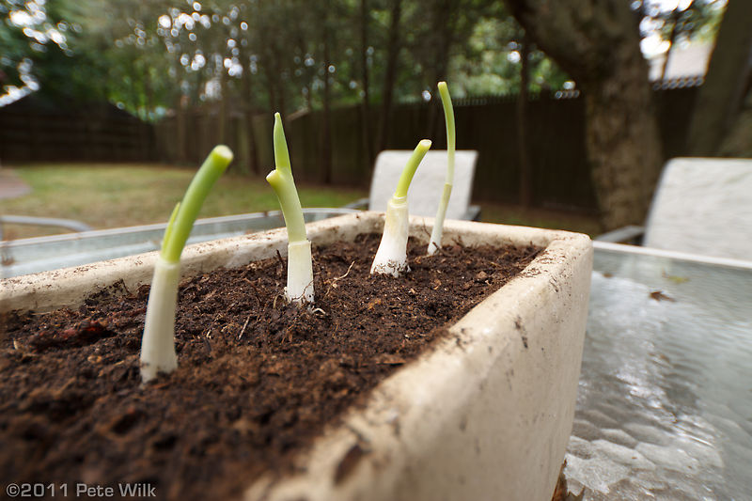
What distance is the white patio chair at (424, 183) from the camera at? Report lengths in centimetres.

I'd say 199 centimetres.

